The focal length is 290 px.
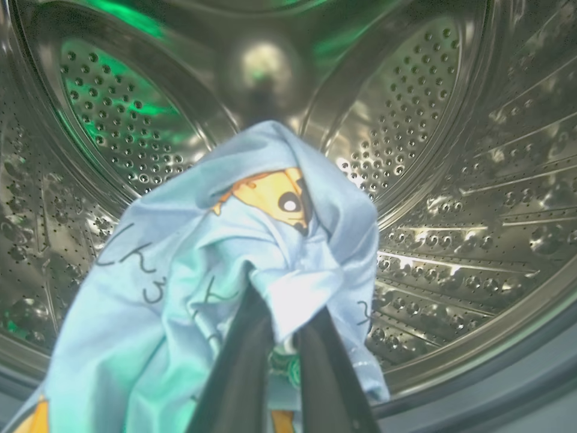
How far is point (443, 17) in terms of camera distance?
299 millimetres

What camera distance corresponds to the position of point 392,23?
30.7 cm

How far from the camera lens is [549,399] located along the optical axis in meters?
0.116

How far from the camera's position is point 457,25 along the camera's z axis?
0.292 meters

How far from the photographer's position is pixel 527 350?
5.26 inches

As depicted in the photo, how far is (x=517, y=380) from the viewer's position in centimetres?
13.0
